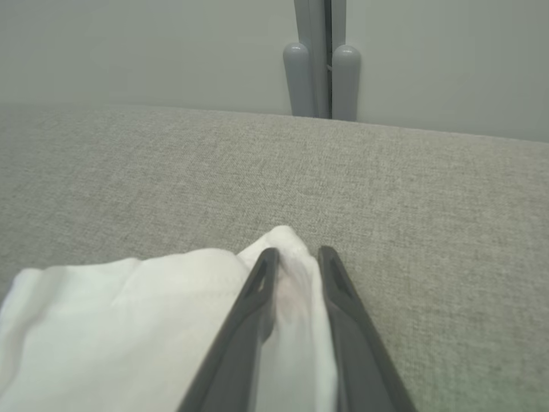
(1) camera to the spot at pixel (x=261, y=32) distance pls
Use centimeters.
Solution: approx. 43.2cm
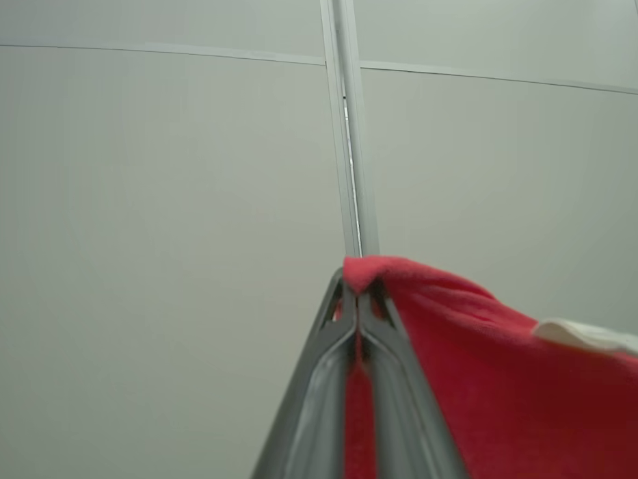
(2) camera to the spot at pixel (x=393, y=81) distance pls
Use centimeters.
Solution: approx. 74.3cm
